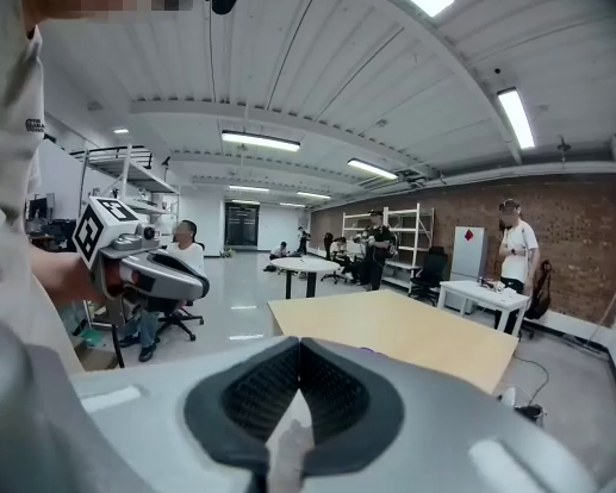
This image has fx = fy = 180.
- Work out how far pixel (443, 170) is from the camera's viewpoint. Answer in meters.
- 3.63 meters
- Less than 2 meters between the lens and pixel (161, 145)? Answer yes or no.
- no
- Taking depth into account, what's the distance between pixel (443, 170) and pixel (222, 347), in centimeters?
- 551 centimeters
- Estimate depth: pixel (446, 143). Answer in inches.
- 99 inches
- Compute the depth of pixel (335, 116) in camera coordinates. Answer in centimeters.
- 237 centimeters
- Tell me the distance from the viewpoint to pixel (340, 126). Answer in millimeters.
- 2648 millimeters
